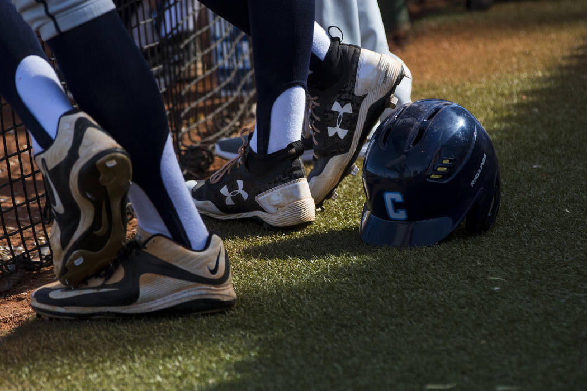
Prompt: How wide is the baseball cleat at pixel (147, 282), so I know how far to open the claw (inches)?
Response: approx. 4.9 in

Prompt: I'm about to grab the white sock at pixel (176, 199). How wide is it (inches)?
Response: approx. 3.3 in

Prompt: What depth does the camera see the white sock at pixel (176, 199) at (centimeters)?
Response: approx. 136.7 cm

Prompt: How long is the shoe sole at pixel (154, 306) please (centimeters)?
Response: approx. 29.3 cm

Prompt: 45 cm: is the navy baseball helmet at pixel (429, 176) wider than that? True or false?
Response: false

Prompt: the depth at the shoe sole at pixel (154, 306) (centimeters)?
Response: approx. 139.4 cm

